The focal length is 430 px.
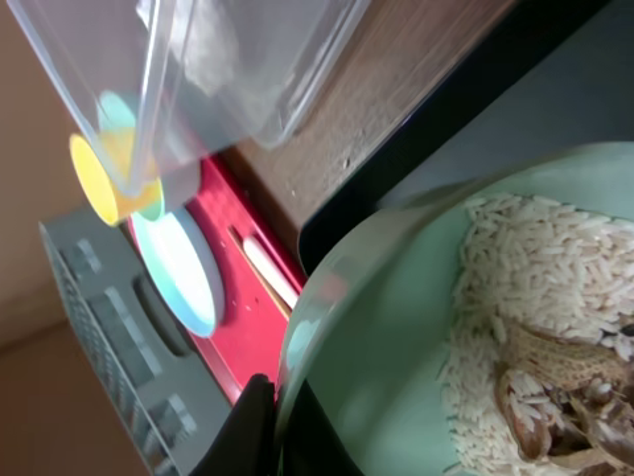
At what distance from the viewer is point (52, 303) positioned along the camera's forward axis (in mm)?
1068

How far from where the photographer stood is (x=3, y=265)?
849 millimetres

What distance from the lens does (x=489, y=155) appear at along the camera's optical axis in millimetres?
182

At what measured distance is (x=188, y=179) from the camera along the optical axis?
35.7 cm

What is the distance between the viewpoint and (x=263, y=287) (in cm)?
37.4

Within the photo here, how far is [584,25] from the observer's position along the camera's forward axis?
14.2 cm

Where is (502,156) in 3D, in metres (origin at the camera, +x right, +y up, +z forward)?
(0.074, 0.033, 0.178)

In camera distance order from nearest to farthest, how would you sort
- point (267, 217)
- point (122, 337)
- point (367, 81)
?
point (367, 81) < point (267, 217) < point (122, 337)

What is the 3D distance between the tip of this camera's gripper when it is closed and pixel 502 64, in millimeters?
128

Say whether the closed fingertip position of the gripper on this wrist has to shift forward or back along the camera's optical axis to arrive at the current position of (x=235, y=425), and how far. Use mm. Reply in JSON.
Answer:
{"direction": "back", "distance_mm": 27}

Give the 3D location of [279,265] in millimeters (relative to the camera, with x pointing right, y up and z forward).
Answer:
(-30, -21, 333)

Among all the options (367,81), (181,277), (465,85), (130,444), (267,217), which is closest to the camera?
(465,85)

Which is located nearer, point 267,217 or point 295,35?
point 295,35

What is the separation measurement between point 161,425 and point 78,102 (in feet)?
1.522

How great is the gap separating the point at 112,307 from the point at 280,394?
0.613 meters

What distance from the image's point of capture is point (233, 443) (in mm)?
62

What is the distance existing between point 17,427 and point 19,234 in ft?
1.568

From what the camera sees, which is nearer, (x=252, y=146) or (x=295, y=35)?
(x=295, y=35)

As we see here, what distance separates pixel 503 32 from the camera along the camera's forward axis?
13.0 cm

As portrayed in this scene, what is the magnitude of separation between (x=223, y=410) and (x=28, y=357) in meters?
0.730

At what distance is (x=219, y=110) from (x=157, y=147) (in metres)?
0.090

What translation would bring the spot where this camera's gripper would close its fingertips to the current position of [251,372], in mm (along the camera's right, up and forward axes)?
(-65, -116, 381)

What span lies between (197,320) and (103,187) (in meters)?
0.225

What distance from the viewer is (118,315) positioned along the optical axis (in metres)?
0.605

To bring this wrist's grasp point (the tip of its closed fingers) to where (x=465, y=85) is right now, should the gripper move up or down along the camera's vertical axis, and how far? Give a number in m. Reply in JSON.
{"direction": "up", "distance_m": 0.086}

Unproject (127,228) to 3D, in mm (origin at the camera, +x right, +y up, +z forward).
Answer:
(-292, 15, 636)

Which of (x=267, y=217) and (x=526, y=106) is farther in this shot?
(x=267, y=217)
